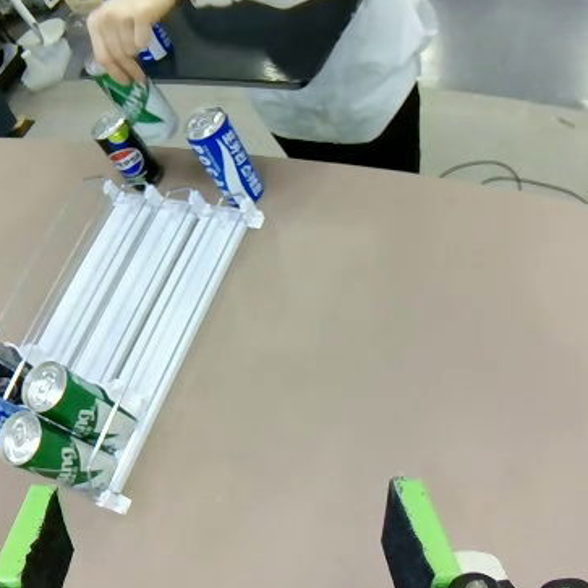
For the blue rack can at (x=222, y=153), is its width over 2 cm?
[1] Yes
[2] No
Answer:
1
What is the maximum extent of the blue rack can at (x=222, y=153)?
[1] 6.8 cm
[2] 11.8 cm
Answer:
2
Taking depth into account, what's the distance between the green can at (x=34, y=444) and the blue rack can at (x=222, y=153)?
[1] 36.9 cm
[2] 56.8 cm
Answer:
1
